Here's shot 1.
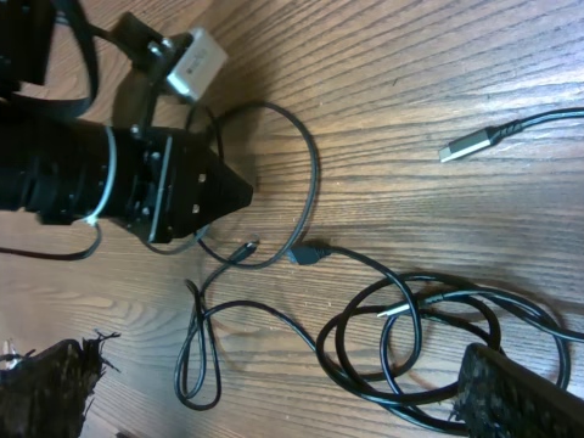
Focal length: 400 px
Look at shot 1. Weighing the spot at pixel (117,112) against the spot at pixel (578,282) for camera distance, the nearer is the spot at pixel (578,282).
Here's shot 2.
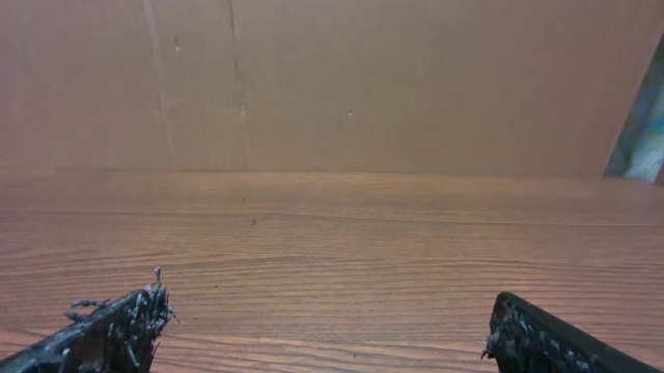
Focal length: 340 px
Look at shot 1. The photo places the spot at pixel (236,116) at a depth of 12.7 in.
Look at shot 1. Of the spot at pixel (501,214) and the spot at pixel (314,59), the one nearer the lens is the spot at pixel (501,214).
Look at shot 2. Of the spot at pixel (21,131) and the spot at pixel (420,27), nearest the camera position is the spot at pixel (420,27).
